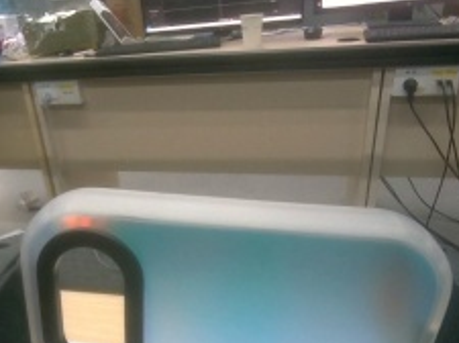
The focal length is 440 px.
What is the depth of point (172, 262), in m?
0.073
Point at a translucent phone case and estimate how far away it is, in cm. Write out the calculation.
Location: (239, 337)
Edges: (29, 328), (439, 328)
Span in the image = 439 - 29 = 410 px
Real span ≈ 7.1 cm
Depth = focal length · real span / span in the image = 440 · 7.1 / 410 = 7.6 cm
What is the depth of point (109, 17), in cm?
168.7
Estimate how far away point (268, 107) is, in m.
1.471
